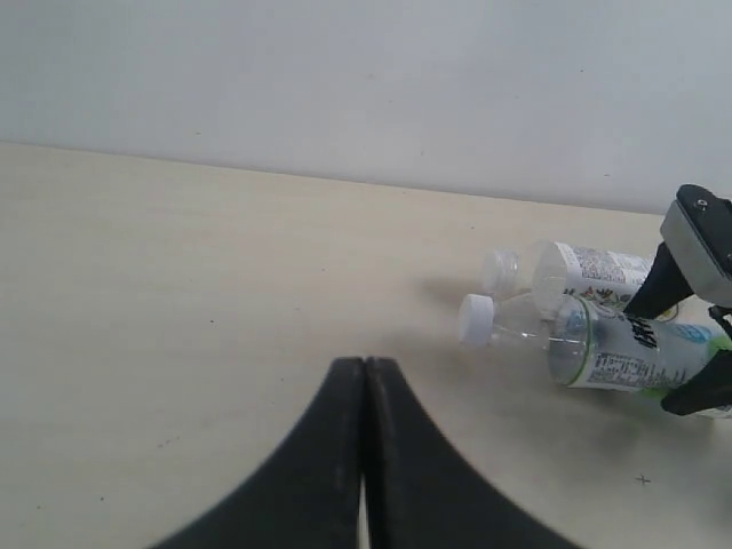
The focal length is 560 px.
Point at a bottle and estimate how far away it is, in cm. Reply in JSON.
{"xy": [593, 345], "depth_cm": 42.4}
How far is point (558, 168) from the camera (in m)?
0.70
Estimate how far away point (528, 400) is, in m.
0.43
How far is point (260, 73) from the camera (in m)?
0.57
